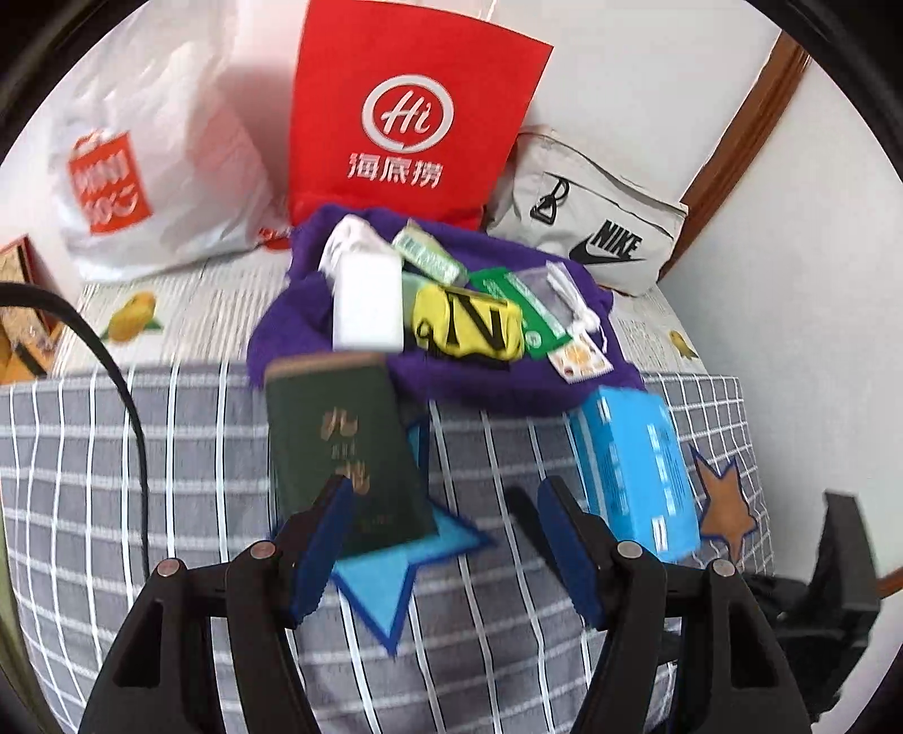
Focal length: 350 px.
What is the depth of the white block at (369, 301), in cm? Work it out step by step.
Actual span ≈ 5.1 cm
Edge pixels: (334, 300), (402, 303)
Span in pixels = sqrt((402 - 334)^2 + (303 - 300)^2) = 68 px
Depth = focal length * actual span / span in pixels = 350 * 5.1 / 68 = 26.2 cm
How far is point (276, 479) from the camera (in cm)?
16.5
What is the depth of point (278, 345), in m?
0.209
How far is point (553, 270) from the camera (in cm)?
38.9
